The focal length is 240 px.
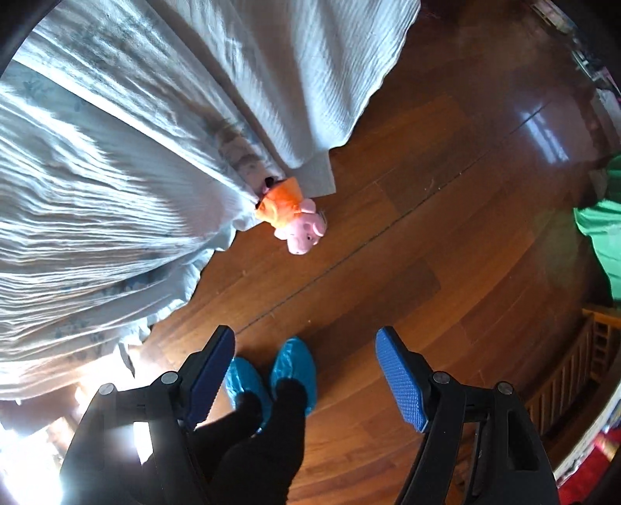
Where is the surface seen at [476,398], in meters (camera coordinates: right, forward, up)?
(0.062, 0.060, -0.049)

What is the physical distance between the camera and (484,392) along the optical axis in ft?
0.203

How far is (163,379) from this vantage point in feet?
0.223

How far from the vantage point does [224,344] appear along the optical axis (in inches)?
3.96

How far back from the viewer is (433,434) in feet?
0.152

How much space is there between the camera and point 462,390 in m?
0.061

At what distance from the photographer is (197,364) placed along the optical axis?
79 mm

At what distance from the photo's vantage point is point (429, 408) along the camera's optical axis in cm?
6.1

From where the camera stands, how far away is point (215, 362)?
8.8 cm

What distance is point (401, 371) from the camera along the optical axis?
82mm
